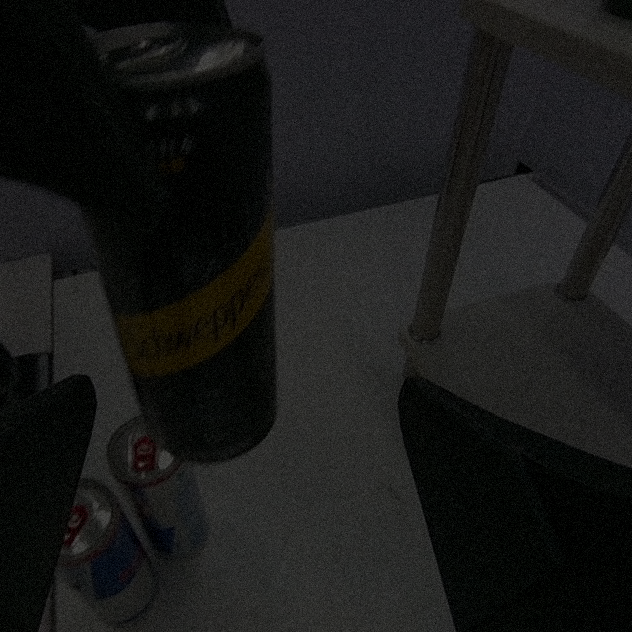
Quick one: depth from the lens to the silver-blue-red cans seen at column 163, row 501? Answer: ~34.1 cm
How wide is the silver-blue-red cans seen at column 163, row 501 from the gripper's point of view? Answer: ~4.4 cm
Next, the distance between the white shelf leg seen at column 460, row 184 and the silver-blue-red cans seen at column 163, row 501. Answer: ~29.5 cm
